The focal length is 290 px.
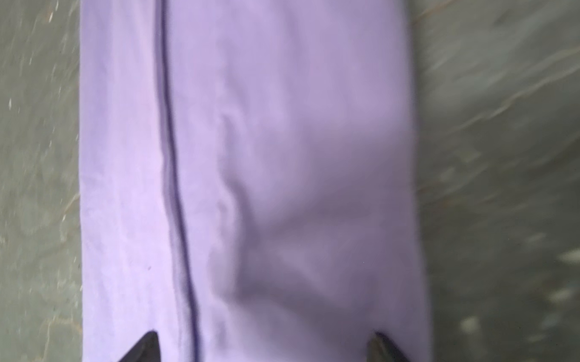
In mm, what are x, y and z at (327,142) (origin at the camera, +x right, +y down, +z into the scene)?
(13, -13, 104)

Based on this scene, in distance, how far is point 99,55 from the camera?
19.2 centimetres

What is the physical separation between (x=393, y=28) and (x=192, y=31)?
9.1 centimetres

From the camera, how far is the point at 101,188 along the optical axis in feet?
0.610

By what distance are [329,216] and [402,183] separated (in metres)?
0.026

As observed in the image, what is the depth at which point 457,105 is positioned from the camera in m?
0.089

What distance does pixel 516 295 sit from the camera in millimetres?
82

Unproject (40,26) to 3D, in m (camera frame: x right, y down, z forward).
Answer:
(-0.243, -0.142, 0.259)

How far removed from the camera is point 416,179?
0.094 m

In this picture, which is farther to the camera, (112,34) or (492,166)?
(112,34)

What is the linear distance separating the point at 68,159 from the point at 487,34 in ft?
0.896

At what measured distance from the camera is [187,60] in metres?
0.136

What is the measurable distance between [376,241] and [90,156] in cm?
20.2

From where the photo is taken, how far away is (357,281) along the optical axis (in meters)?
0.100

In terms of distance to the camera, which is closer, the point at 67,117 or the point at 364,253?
the point at 364,253

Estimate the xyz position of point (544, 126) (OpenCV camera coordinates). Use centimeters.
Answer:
(6.6, -1.3, 8.0)

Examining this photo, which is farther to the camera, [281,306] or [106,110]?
[106,110]

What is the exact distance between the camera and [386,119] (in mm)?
98

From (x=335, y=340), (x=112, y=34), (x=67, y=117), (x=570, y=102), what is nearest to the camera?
(x=570, y=102)

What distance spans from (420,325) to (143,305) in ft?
0.460

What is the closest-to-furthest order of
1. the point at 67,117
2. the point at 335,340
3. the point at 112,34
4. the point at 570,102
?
the point at 570,102, the point at 335,340, the point at 112,34, the point at 67,117

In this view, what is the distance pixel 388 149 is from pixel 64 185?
25.2 cm

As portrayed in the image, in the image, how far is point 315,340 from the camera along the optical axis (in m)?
0.107
